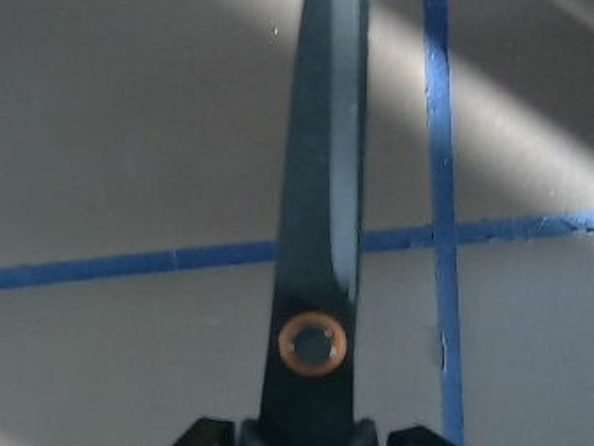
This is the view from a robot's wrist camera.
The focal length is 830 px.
Out of point (x=307, y=59) and point (x=542, y=409), which one is the farther away? Format: JSON

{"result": "point (x=542, y=409)"}

How far apart, point to point, are point (x=214, y=120) and point (x=207, y=439) (inches)? Format: JSON

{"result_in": 8.9}

distance camera point (x=207, y=439)
Measure in inches. Format: JSON

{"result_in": 5.0}

Where along the depth axis is point (x=29, y=263), counting from the camera (inches)? Format: JSON

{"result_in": 13.6}

How far is point (x=519, y=439) from where the picture was taken (inches)? Format: JSON

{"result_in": 14.8}

how far between point (x=542, y=409) and point (x=311, y=44)
Measure in inches. Format: JSON

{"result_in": 11.5}

Please determine how far apart point (x=307, y=59) and point (x=29, y=263) are. Measure in inches. Format: JSON

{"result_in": 9.9}

As seen in the photo, which lies farther from the camera: point (x=214, y=120) or point (x=311, y=44)? Format: JSON

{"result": "point (x=214, y=120)"}

